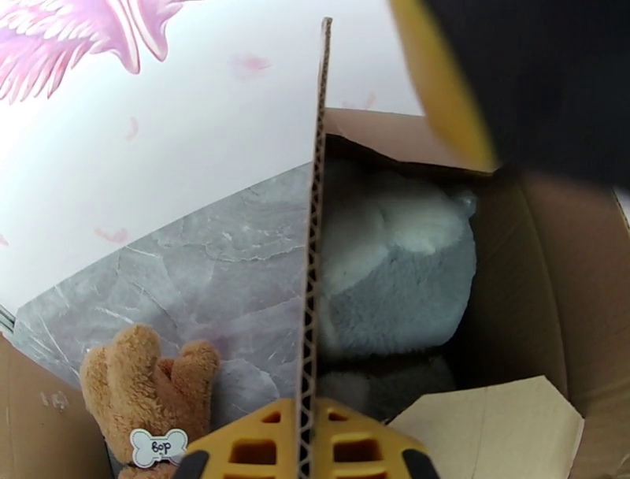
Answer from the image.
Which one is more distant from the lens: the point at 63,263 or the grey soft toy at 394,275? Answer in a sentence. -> Between the grey soft toy at 394,275 and the point at 63,263, the one that lies farther from the camera is the point at 63,263.
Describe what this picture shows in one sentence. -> A yellow and black gripper is at the edge of a cardboard flap, with a grey and white plush item in a box on the right and a brown plush item with a bone-shaped tag on the left.
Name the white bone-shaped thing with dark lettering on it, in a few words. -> A name tag
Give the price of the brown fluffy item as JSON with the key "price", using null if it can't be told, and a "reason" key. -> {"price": null, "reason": "The price can't be told from the photo."}
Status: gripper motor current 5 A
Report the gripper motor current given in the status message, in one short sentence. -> The gripper motor current is 5 A.
